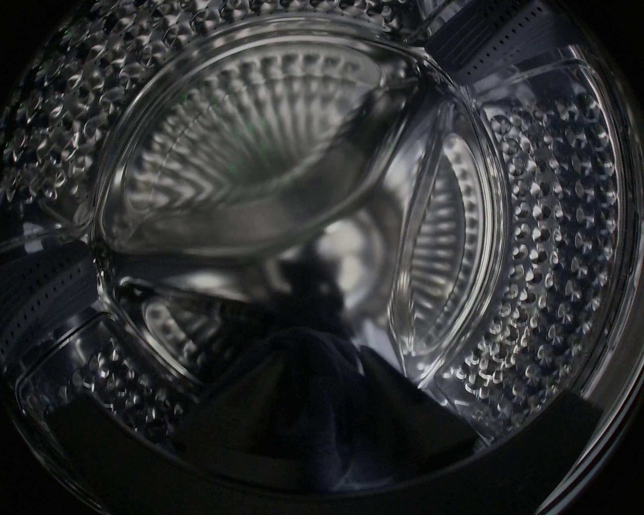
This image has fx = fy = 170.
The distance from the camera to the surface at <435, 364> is 8 inches.
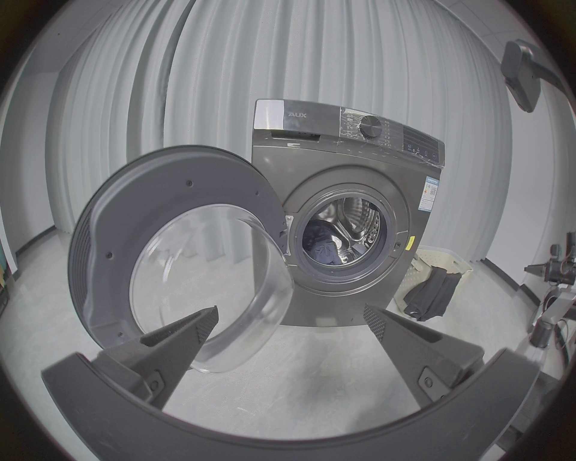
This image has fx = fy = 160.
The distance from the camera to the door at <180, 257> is 7 inches.
